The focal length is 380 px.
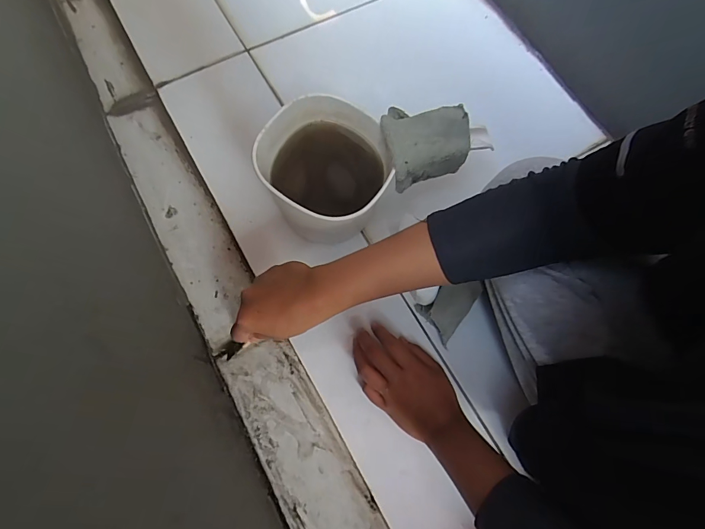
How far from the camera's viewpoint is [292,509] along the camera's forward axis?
1.387ft

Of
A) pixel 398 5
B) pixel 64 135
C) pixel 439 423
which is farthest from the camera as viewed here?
pixel 398 5

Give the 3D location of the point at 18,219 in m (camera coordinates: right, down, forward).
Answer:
(-0.383, -0.052, 0.440)

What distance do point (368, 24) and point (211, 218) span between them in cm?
41.8

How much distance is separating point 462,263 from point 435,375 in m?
0.147

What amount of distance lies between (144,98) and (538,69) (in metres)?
0.614

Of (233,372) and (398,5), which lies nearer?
(233,372)

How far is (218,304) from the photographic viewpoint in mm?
487

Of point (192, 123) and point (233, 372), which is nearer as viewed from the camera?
point (233, 372)

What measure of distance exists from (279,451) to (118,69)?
0.597 m

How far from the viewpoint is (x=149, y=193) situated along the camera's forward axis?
1.736ft

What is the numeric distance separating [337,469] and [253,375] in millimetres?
145

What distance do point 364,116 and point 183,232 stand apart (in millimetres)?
280

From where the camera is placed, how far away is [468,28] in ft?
2.127

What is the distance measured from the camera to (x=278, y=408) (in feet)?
1.488

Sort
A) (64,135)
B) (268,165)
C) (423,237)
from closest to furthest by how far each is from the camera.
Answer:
(423,237), (268,165), (64,135)

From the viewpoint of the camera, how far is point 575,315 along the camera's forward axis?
0.341 m

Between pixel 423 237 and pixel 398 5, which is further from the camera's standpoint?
pixel 398 5

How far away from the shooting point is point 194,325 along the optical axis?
0.471 m

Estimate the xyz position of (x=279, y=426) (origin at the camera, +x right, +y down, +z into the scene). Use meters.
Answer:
(-0.085, 0.188, 0.447)

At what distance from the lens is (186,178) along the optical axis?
53.8 cm

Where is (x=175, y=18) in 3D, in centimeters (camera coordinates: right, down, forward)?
(-27.3, -38.0, 59.4)

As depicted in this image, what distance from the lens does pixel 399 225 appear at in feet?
1.690
